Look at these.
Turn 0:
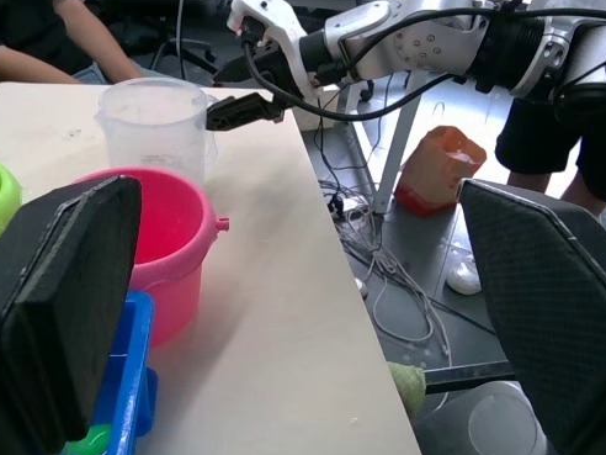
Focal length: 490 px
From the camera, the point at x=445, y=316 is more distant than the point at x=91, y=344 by 118 cm.
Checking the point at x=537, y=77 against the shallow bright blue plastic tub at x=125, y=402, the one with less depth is the shallow bright blue plastic tub at x=125, y=402.
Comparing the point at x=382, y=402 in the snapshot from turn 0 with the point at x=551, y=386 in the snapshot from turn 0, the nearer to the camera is the point at x=551, y=386 in the snapshot from turn 0.
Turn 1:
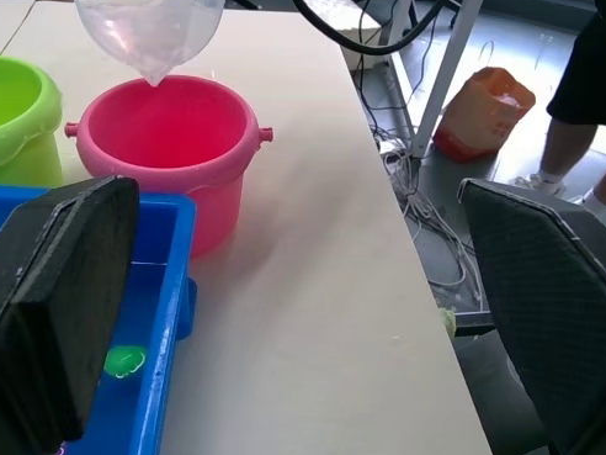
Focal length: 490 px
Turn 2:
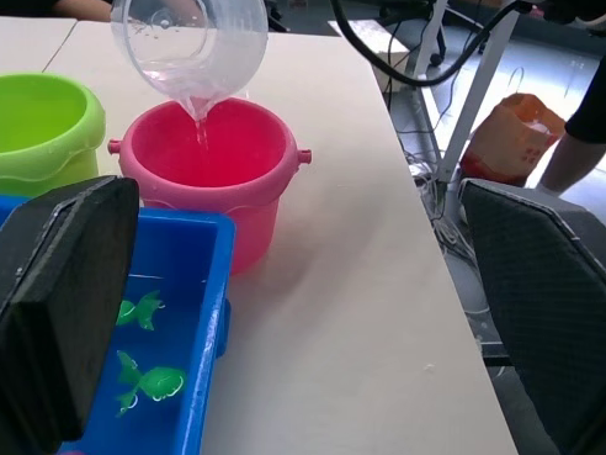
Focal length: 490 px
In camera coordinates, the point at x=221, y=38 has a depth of 31 cm.
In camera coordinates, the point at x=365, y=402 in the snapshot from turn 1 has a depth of 28 cm.
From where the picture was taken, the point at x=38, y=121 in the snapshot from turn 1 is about 30 cm away.
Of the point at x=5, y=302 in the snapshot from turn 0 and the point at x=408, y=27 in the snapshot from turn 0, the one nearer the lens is the point at x=5, y=302 in the snapshot from turn 0.
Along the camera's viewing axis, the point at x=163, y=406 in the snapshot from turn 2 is 26 cm out.
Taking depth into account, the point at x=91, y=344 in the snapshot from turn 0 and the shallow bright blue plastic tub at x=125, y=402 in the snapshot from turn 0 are 18 cm apart.
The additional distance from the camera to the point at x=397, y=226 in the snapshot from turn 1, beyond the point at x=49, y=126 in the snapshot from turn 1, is 8 cm.
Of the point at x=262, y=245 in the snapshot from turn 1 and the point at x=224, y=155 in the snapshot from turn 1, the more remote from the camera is the point at x=262, y=245 in the snapshot from turn 1.
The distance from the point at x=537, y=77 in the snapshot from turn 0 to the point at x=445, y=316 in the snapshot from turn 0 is 95 cm.
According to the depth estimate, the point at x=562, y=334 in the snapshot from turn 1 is 7 cm from the camera.
